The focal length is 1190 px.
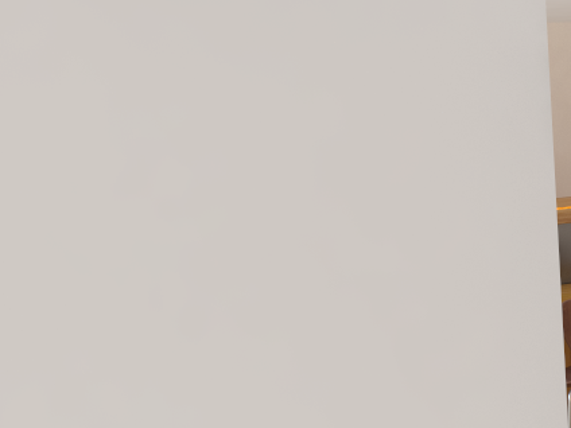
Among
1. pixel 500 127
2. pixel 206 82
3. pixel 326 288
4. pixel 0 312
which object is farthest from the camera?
pixel 500 127

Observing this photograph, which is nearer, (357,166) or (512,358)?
(357,166)

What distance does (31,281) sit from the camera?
551 millimetres

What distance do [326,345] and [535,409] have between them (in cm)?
15

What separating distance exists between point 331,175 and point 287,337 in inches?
3.5

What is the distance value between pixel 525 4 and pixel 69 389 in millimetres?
344

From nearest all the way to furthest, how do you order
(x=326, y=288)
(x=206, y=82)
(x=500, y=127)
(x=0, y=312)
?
1. (x=0, y=312)
2. (x=206, y=82)
3. (x=326, y=288)
4. (x=500, y=127)

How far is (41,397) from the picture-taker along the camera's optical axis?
56 centimetres

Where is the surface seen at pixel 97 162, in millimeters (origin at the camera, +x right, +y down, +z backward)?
(-90, -25, -565)

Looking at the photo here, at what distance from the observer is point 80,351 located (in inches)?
22.2

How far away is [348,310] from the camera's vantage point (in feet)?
2.10

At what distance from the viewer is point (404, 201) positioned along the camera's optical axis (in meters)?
0.66

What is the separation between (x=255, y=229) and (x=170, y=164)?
0.19ft

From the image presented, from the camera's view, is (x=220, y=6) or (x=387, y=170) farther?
(x=387, y=170)

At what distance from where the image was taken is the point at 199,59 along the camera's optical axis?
591 millimetres

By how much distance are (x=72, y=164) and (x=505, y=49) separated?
273 mm

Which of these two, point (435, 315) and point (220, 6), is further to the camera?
point (435, 315)

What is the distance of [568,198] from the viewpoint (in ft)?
20.4

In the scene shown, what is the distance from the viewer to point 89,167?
564 mm

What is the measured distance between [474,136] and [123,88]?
216mm

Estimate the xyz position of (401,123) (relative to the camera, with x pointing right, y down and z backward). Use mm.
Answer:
(63, -50, -655)

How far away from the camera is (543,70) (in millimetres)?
706

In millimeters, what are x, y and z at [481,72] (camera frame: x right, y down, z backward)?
(111, -81, -682)
